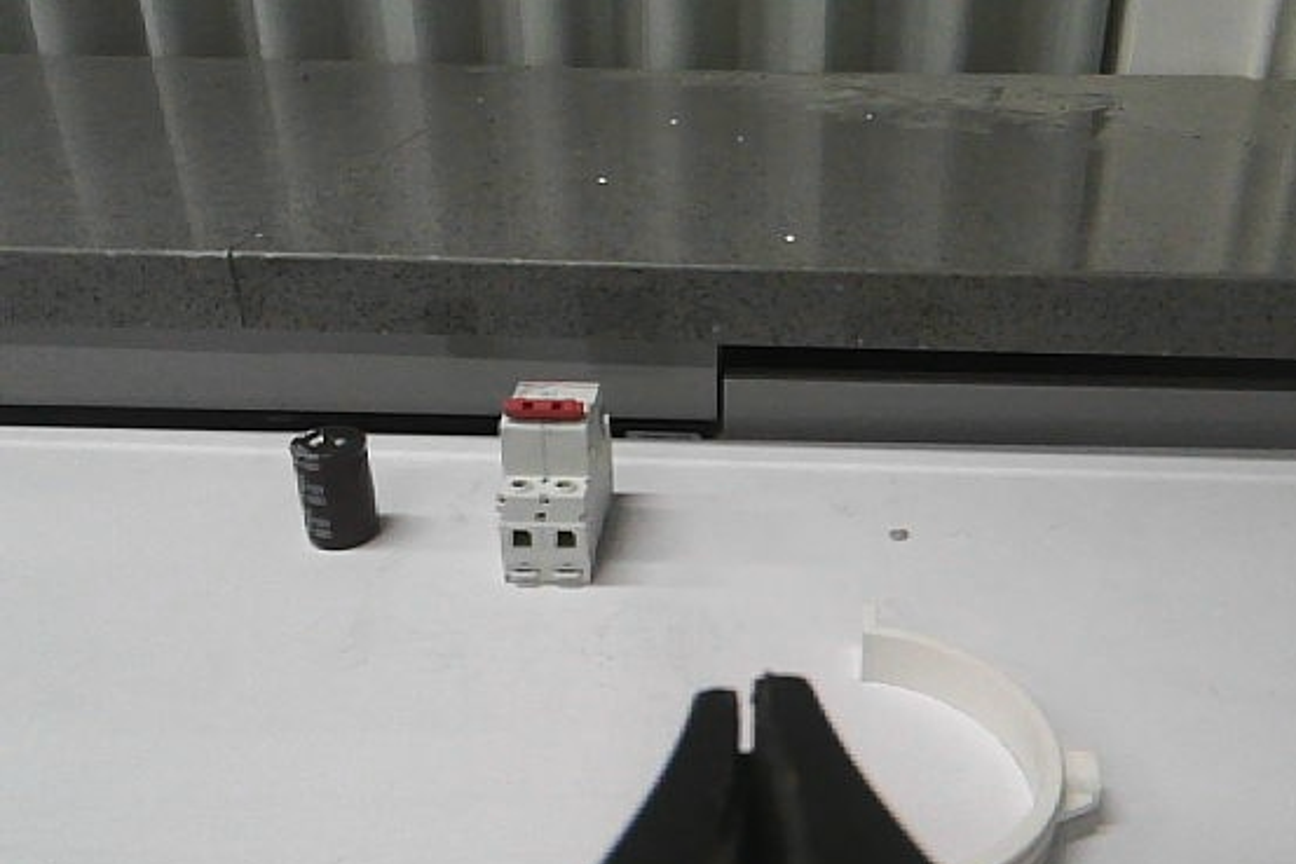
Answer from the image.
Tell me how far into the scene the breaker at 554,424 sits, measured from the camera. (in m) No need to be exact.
0.46 m
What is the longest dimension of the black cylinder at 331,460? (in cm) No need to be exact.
5 cm
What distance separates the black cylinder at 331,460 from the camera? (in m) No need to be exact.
0.48 m
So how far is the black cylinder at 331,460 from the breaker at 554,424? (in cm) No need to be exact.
10 cm
